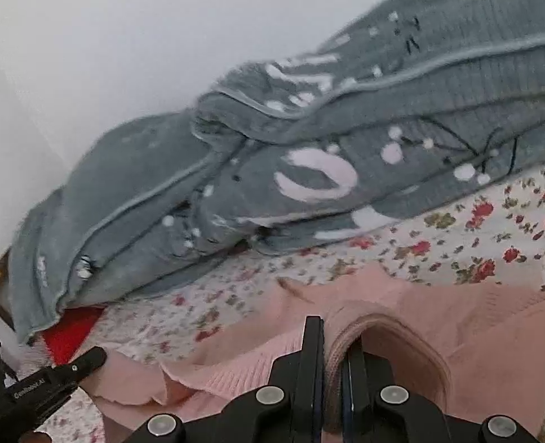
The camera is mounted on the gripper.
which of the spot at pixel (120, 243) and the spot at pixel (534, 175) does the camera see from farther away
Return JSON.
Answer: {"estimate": "spot at pixel (120, 243)"}
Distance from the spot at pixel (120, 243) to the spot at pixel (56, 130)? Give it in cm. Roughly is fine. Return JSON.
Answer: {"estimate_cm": 80}
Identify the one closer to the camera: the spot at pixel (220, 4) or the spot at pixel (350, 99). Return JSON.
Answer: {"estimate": "spot at pixel (350, 99)"}
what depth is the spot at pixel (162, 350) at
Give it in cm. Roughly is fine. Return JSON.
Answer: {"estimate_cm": 48}
